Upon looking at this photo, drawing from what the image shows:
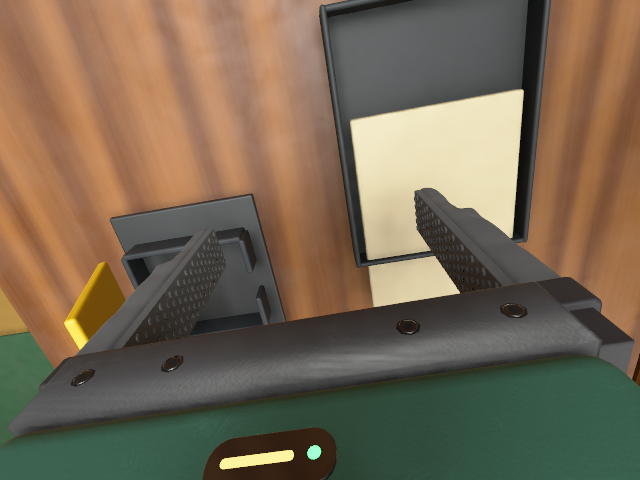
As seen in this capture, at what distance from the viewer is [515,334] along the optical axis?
0.060 m

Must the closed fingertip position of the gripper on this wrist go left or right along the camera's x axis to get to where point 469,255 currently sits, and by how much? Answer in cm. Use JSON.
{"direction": "right", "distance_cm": 5.2}

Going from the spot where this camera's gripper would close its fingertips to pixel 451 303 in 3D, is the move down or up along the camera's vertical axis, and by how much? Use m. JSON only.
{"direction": "down", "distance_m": 0.019}

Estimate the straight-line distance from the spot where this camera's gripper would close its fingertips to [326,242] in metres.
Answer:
0.102

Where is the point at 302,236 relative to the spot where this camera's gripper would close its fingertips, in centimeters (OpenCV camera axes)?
(-1.3, 0.3, 9.8)

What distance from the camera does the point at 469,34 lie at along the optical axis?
216mm

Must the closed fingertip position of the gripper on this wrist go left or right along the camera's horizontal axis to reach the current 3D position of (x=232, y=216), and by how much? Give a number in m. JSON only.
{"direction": "left", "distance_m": 0.069}

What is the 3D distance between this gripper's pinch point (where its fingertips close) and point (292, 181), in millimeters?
90

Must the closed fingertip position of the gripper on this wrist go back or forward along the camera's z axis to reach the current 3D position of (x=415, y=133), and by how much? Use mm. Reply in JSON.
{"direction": "forward", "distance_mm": 43}

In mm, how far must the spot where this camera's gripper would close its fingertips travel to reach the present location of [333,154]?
93

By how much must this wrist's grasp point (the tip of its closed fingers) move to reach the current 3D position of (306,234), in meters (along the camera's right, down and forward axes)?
(-0.009, 0.001, 0.098)

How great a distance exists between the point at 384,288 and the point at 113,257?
0.776 ft

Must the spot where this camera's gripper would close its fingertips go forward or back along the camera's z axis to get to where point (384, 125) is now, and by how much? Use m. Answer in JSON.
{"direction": "forward", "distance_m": 0.040}

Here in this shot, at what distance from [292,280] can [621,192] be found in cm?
28.2

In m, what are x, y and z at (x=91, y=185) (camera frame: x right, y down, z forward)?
(-0.181, -0.043, 0.264)

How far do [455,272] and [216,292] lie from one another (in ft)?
0.743

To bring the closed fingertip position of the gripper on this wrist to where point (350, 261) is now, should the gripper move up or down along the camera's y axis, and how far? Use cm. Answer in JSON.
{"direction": "down", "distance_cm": 2.5}

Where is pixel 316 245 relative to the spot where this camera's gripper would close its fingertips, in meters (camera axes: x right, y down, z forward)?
(-0.001, 0.011, 0.102)

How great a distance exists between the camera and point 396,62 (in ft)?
0.731

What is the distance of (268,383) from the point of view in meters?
0.061
